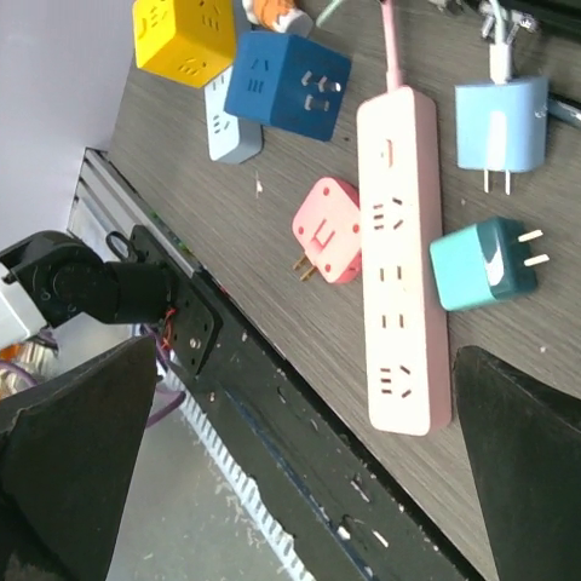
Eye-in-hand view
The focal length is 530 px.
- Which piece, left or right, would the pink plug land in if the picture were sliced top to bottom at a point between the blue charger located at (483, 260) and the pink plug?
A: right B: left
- B
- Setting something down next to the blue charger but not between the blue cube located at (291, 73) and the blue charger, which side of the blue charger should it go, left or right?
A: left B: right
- B
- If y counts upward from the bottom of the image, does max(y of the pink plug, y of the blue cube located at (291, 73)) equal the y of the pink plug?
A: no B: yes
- A
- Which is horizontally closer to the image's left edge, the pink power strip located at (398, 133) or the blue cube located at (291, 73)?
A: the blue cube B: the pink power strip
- A
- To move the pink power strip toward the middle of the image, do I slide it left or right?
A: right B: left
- B
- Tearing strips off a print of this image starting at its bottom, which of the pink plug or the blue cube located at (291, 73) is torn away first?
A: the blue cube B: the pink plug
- B
